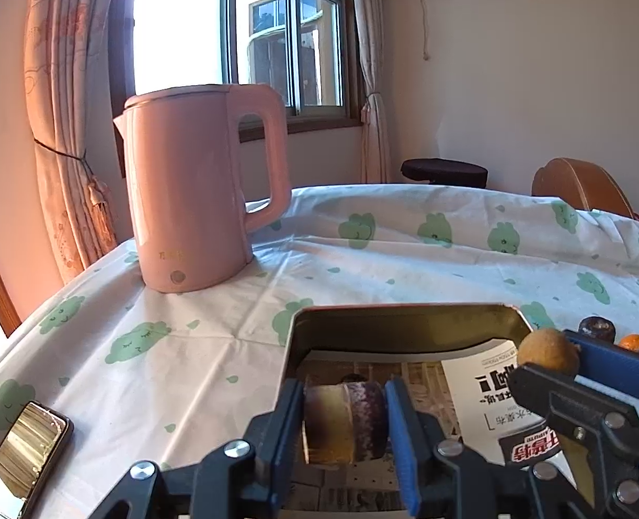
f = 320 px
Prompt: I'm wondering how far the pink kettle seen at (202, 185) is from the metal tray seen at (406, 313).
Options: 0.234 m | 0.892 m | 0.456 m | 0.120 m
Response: 0.234 m

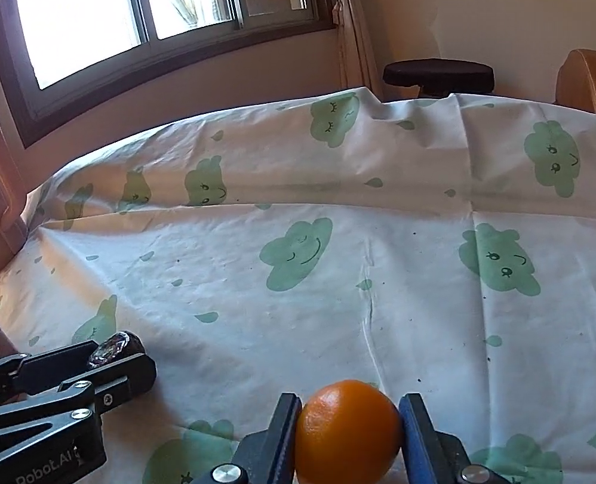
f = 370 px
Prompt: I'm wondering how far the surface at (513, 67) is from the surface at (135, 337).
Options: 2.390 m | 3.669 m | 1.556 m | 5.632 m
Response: 2.390 m

